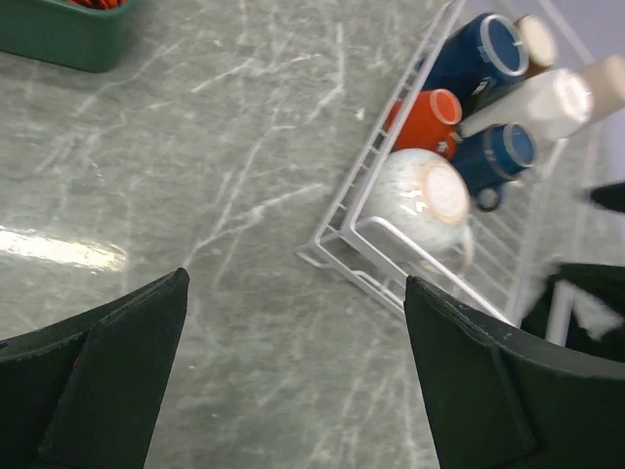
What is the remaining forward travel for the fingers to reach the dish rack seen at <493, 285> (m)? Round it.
roughly 0.19 metres
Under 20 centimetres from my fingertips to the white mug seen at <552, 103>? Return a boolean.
false
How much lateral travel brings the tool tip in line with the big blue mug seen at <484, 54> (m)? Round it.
0.18 metres right
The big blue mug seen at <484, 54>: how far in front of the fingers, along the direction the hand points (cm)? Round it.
roughly 31 centimetres
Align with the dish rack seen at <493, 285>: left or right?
right
